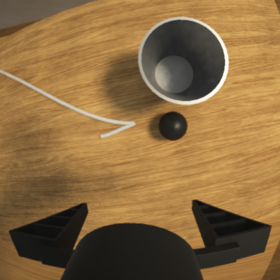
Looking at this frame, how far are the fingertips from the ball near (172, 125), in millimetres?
123 millimetres

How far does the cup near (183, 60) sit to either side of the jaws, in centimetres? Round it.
6 centimetres to the right

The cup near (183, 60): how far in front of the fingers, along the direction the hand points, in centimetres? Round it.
14 centimetres

